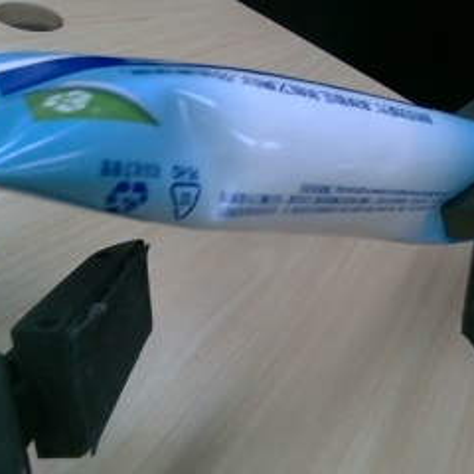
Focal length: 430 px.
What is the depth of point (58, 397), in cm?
6.6
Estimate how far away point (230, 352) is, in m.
0.196
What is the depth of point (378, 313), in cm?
23.9
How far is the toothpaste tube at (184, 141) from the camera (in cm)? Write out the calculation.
Real size ≈ 3.4 cm
Opposite edges: (175, 224), (194, 64)
Size in pixels = √((194 - 175)² + (224 - 64)²) = 161 px
Depth = focal length × real size / size in pixels = 430 × 3.4 / 161 = 9.1 cm
